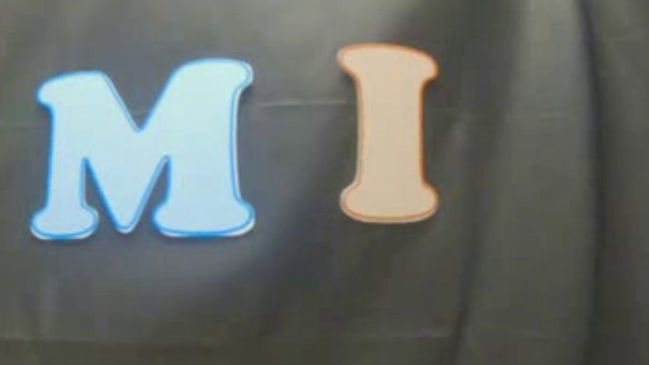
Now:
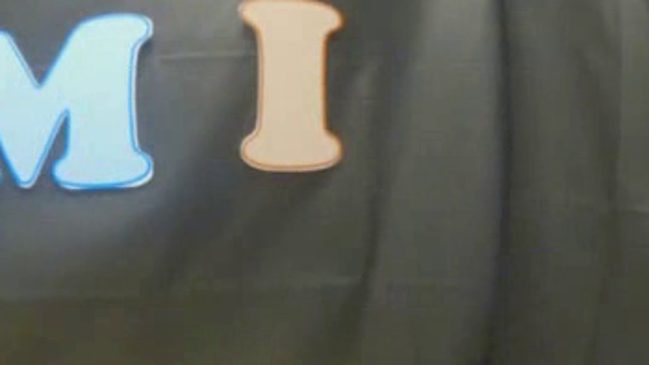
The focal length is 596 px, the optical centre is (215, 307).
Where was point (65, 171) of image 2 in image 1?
[165, 217]
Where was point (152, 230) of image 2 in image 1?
[251, 279]
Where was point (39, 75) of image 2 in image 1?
[139, 118]
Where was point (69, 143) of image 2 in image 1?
[169, 189]
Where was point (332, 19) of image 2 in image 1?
[428, 67]
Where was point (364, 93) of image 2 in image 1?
[460, 143]
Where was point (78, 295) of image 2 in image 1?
[177, 340]
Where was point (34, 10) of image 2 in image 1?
[130, 50]
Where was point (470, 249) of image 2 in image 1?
[563, 299]
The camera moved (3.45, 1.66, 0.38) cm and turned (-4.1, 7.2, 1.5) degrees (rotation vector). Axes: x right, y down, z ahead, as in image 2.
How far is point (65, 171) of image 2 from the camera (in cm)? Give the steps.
Match in image 1: (165, 217)
Lens distortion: too large to triangulate
Estimated depth ~ 83.4 cm
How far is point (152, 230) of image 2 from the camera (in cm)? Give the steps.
Match in image 1: (251, 279)
Lens distortion: too large to triangulate
Estimated depth ~ 84.8 cm
